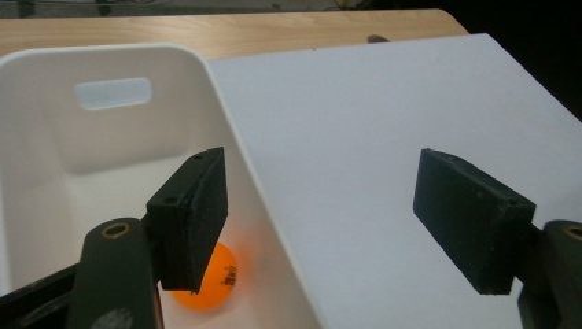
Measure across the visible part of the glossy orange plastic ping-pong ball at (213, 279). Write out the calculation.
Physical size ≈ 4.1 cm
Edges: (189, 307), (234, 256)
Apparent size = √((234 − 189)² + (307 − 256)²) = 68 px
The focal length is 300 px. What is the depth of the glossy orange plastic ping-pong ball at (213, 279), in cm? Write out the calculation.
Depth = focal length × physical size / apparent size = 300 × 4.1 / 68 = 18.1 cm
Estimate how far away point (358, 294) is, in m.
0.226
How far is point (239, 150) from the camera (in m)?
0.149
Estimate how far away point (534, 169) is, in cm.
37.2
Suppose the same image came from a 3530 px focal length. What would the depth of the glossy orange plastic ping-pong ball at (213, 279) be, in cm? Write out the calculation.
Depth = focal length × physical size / apparent size = 3530 × 4.1 / 68 = 212.8 cm
